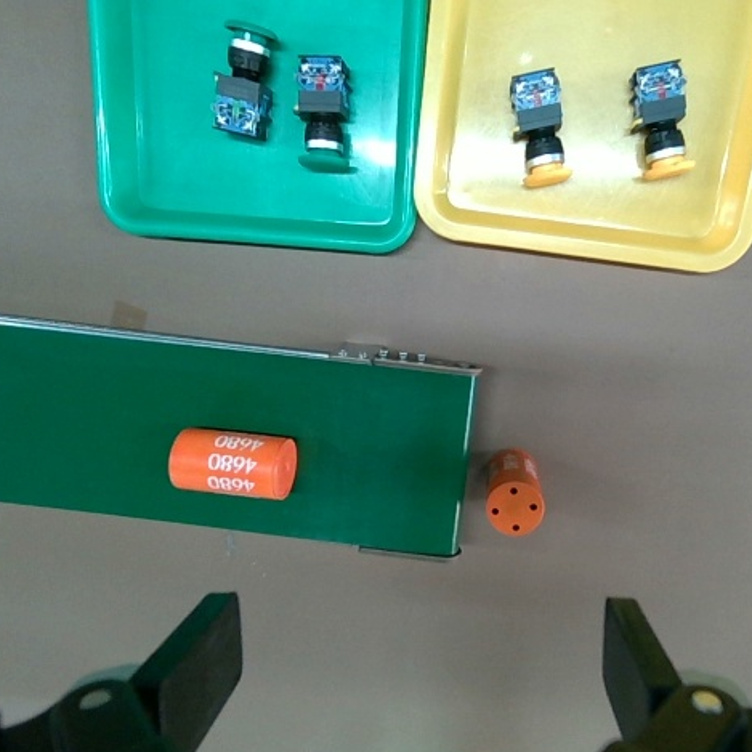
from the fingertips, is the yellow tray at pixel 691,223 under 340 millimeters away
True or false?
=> False
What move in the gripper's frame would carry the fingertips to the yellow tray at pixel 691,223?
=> 194 millimeters to the right; 152 millimeters up; 354 millimeters forward
